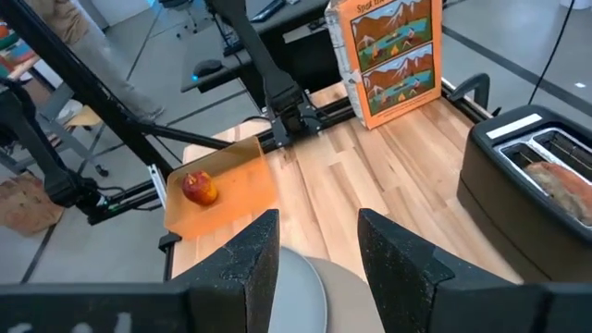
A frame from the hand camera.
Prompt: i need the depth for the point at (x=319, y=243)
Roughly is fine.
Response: 0.57 m

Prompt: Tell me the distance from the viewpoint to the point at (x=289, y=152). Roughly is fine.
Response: 0.78 m

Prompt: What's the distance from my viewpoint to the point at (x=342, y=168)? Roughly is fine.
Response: 0.68 m

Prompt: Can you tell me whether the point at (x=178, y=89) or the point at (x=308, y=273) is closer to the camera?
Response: the point at (x=308, y=273)

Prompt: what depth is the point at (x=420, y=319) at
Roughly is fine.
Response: 0.06 m

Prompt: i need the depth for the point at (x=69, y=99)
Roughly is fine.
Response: 2.65 m

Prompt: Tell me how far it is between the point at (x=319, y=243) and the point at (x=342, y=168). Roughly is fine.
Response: 0.19 m

